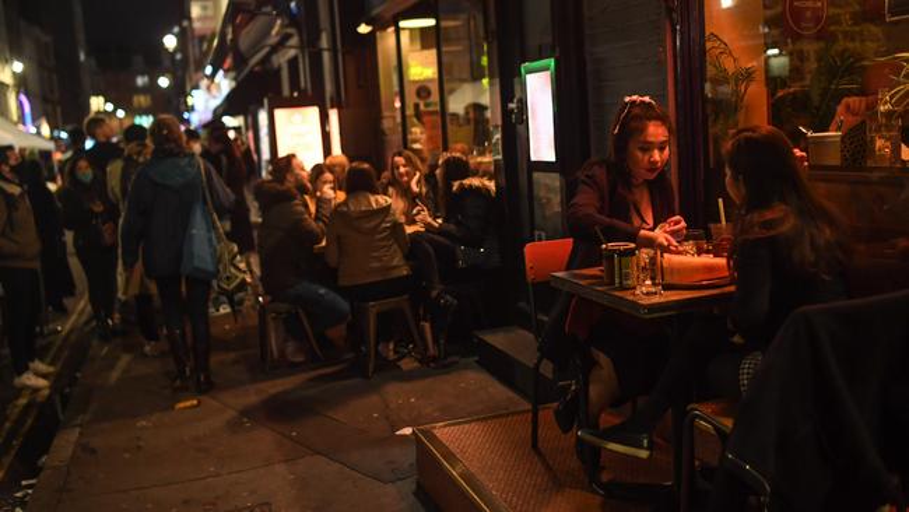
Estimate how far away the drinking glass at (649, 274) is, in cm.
391.0
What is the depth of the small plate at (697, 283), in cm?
384.6
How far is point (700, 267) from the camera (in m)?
3.88
